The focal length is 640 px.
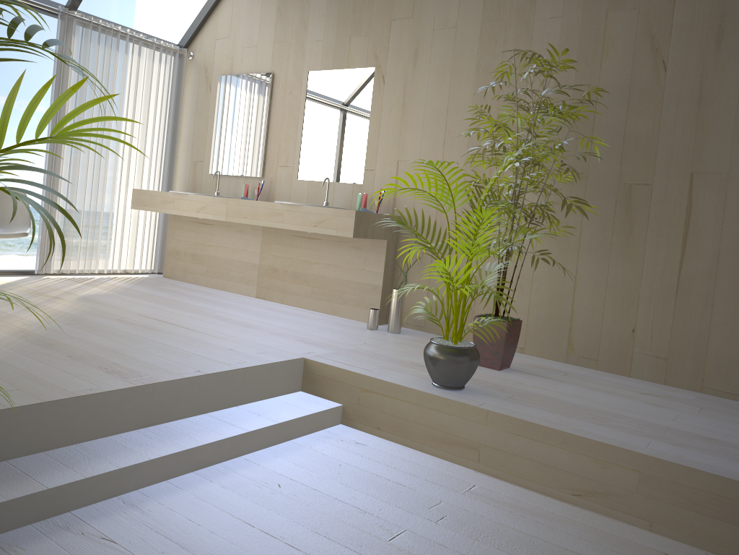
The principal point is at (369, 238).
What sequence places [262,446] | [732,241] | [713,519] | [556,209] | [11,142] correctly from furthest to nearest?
[11,142], [556,209], [732,241], [262,446], [713,519]

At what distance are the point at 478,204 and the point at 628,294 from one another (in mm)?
1340

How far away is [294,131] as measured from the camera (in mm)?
5150

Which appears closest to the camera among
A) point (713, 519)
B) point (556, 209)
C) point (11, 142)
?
point (713, 519)

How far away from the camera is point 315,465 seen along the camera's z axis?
2539mm

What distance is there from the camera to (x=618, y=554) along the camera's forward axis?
2070 mm

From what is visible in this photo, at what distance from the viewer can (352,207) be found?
15.7ft

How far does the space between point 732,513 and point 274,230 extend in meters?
3.65

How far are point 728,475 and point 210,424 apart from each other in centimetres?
191

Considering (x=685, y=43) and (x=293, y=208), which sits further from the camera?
(x=293, y=208)

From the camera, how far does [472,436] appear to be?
105 inches

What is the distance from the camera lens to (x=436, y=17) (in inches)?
174

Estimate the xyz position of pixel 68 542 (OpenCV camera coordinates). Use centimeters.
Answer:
(-85, 85, 180)

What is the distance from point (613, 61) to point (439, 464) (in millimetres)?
2494

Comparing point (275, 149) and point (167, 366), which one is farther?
point (275, 149)

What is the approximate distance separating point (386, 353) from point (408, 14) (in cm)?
245

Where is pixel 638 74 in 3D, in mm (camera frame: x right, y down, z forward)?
(1529, -937, 3633)

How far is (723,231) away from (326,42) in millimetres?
3114

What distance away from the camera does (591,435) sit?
244 cm

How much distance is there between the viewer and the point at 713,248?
11.1ft

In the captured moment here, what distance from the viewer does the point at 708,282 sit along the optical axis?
133 inches

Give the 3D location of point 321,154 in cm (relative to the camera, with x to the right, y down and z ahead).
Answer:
(-37, -66, 498)

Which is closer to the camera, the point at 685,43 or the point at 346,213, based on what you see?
the point at 685,43
